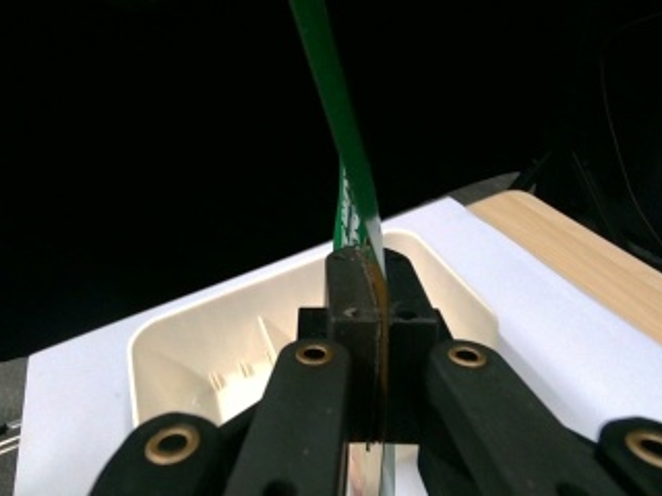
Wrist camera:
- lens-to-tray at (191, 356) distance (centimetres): 36
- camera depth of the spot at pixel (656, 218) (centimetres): 124
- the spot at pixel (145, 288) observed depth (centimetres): 113
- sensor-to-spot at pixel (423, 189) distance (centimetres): 130
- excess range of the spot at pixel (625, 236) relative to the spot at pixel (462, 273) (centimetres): 87
